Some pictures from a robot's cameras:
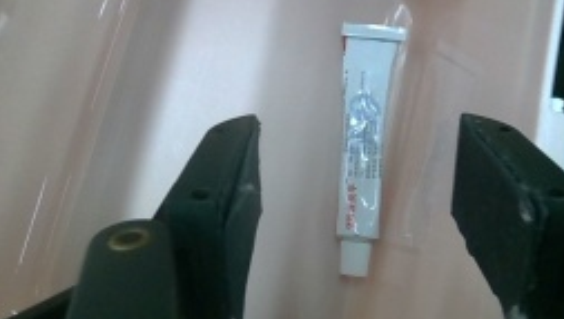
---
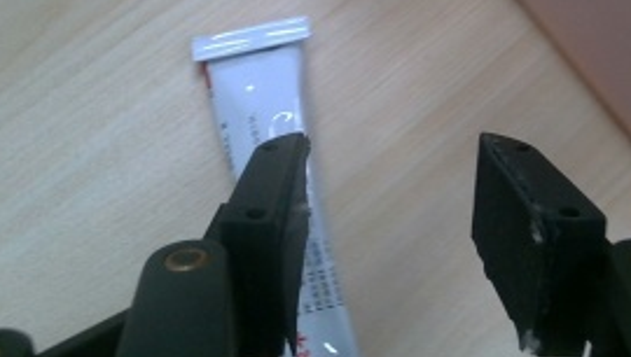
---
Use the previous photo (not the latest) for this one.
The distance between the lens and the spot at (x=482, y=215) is 8.7 centimetres.
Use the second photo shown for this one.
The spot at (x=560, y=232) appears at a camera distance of 7.1 centimetres.
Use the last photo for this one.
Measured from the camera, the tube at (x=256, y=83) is 14.7 centimetres away.
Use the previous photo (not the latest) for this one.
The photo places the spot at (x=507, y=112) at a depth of 15.4 centimetres.
